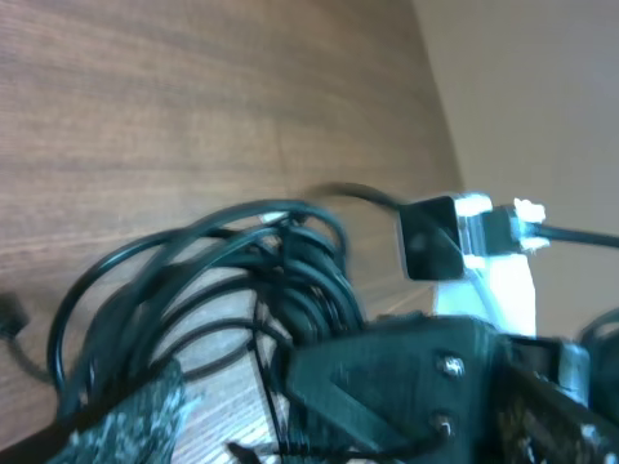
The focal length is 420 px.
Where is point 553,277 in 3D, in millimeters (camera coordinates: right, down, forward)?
(417, 78, 677)

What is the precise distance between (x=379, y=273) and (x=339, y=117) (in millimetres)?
186

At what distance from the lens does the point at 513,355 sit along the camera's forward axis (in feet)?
0.525

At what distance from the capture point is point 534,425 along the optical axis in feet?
0.246

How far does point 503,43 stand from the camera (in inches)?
26.56

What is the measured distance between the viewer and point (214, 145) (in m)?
0.340

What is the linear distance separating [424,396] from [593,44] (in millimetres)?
686

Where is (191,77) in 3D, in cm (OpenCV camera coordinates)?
(-9.2, -12.1, 33.7)

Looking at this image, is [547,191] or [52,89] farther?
[547,191]

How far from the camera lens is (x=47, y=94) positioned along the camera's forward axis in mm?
256

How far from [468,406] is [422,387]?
0.019 m

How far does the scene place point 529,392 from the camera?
0.077 m

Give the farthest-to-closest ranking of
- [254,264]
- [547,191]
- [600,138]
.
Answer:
[547,191], [600,138], [254,264]

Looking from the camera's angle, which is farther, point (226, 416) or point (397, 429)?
point (226, 416)

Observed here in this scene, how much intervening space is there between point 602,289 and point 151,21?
2.340 feet

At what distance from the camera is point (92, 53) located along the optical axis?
0.281 meters

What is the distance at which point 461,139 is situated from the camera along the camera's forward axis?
74.3 centimetres

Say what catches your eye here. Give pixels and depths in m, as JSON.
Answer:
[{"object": "plain beige wall", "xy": [604, 105], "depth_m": 0.596}]
